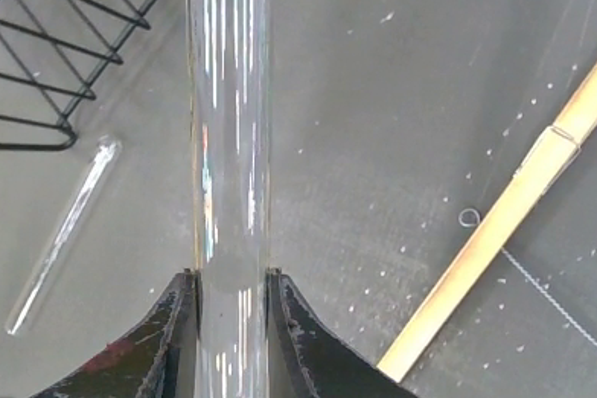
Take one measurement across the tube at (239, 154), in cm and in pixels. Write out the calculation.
Actual size ≈ 1.6 cm
Opposite edges: (194, 154), (268, 154)
Size in pixels = 268 − 194 = 74 px
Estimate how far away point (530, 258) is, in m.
0.26
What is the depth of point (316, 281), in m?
0.30
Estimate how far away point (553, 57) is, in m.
0.25
